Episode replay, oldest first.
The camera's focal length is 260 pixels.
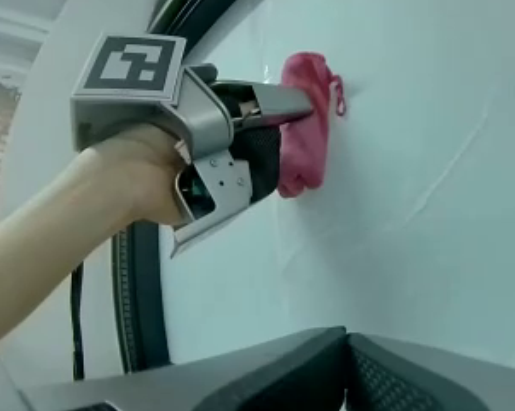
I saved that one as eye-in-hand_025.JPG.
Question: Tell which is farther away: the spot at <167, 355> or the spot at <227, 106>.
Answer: The spot at <167, 355> is further away.

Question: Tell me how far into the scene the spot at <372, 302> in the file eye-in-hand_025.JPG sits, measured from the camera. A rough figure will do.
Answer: Maybe 20 cm.

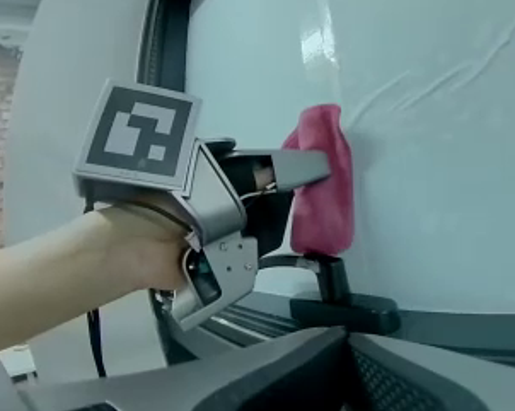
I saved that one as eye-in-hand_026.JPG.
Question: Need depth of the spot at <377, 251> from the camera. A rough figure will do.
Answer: The depth is 23 cm.

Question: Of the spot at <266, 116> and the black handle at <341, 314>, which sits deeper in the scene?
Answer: The more distant is the spot at <266, 116>.

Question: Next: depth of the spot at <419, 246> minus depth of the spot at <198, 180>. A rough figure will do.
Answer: It's 3 cm deeper.

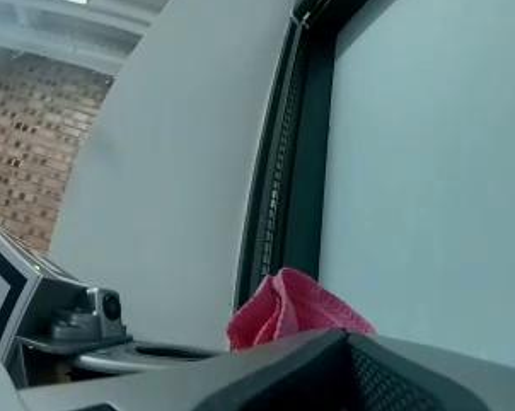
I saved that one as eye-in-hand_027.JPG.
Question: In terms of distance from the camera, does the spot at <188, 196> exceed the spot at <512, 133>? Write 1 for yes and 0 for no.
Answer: 1

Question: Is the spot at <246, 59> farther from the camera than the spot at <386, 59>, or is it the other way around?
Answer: The spot at <246, 59>, it's more distant.

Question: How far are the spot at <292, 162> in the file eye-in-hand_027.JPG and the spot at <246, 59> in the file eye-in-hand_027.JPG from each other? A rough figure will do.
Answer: approx 28 cm

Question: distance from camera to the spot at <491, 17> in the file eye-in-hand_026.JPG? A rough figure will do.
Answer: I'd estimate 12 cm.

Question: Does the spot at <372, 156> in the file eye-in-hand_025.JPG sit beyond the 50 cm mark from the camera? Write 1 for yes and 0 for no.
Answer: 0

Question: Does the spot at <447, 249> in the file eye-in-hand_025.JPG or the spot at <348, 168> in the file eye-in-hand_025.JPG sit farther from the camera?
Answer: It would be the spot at <348, 168> in the file eye-in-hand_025.JPG.

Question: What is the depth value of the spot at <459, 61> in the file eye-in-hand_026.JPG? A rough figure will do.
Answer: Close to 15 cm.

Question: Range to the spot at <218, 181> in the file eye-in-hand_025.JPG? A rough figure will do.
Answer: It's about 18 cm away.

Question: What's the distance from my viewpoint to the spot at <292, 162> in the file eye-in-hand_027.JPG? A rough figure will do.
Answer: Depth: 40 cm.

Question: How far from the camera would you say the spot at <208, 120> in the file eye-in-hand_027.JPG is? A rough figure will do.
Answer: The camera is 46 cm from the spot at <208, 120> in the file eye-in-hand_027.JPG.

